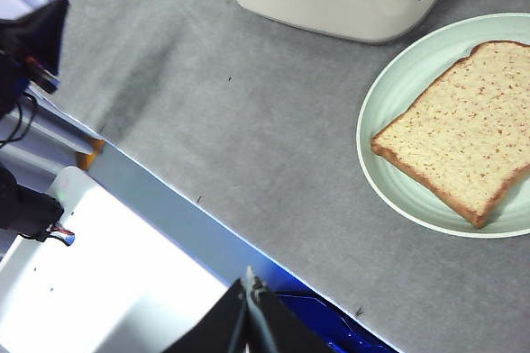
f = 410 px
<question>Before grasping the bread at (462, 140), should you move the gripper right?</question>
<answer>yes</answer>
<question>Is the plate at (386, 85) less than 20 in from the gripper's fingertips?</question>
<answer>yes</answer>
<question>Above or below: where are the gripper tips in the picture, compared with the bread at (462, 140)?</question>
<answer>below</answer>
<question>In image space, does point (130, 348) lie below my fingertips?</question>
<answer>yes</answer>
